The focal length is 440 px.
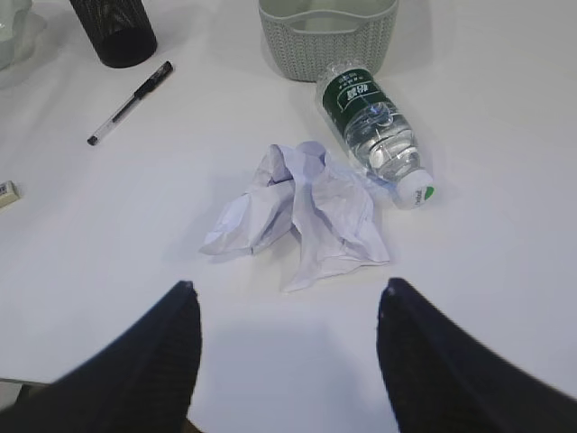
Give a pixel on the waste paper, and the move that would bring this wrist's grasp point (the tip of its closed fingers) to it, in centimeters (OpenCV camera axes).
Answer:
(302,212), offset (1.1, -1.5, 24.5)

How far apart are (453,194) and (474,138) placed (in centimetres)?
7.7

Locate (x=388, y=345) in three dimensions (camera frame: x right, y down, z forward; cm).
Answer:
(2.4, 3.6, 10.9)

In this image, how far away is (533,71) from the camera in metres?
0.503

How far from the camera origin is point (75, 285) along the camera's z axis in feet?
1.326

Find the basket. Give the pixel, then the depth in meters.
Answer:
[328, 27], 0.454 meters

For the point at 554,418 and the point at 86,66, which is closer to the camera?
the point at 554,418

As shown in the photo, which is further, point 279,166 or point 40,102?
point 40,102

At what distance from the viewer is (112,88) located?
1.833 ft

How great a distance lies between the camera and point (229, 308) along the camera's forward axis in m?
0.377

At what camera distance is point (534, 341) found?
0.338 m

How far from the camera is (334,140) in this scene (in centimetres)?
47.5

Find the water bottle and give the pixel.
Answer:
(373, 126)

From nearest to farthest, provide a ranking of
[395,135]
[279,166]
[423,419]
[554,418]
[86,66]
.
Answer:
[554,418] → [423,419] → [279,166] → [395,135] → [86,66]

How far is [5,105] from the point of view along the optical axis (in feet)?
1.837

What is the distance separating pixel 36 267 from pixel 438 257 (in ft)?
1.210

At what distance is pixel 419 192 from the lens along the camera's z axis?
0.384 meters

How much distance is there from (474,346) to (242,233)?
286 millimetres

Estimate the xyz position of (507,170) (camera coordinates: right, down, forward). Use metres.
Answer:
(0.209, -0.029, 0.430)

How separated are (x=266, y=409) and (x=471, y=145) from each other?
316 mm
